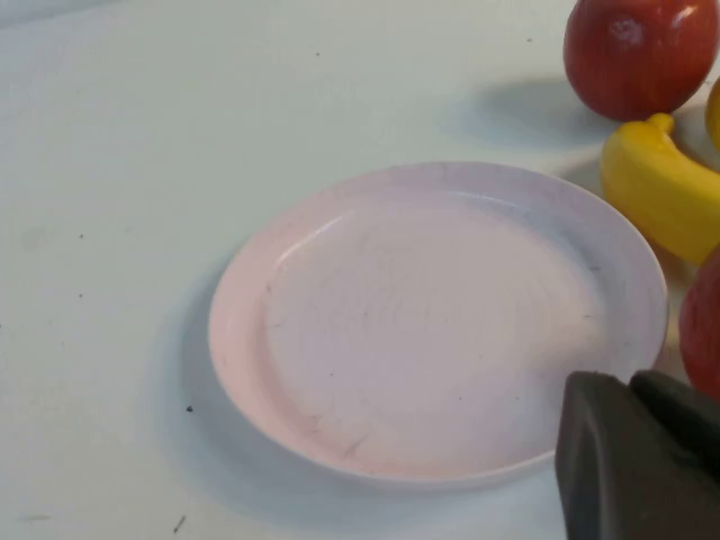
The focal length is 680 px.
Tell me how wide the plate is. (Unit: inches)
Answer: ~7.3 inches
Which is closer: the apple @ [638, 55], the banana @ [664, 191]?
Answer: the banana
